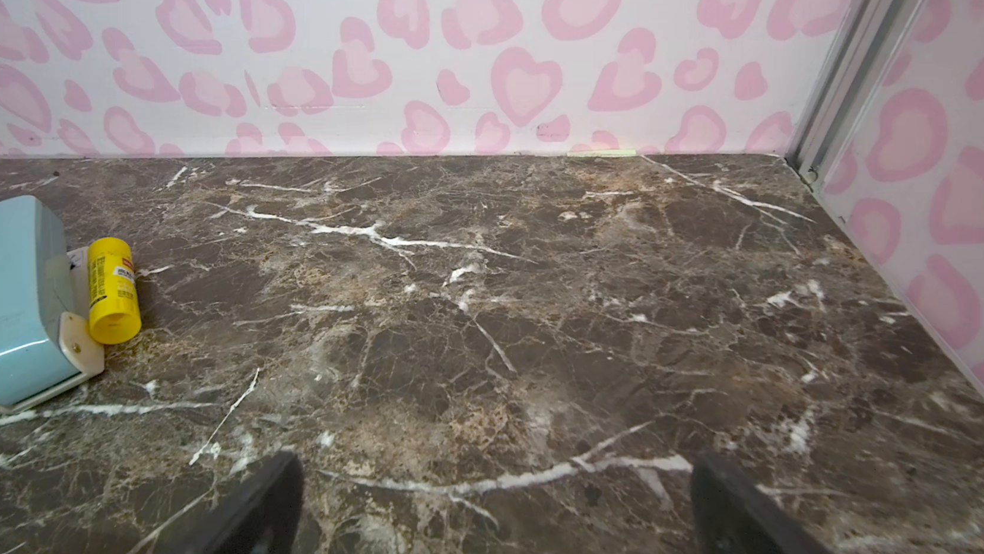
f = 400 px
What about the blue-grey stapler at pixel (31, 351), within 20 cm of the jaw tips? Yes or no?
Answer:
no
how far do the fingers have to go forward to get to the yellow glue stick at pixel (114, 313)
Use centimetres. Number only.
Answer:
14.9
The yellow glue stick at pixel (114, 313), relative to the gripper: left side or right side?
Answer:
left
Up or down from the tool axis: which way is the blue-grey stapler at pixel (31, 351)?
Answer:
down
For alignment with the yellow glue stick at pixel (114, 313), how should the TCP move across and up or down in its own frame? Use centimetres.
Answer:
24.8 left, 6.4 down
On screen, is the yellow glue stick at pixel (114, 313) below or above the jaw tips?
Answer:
above
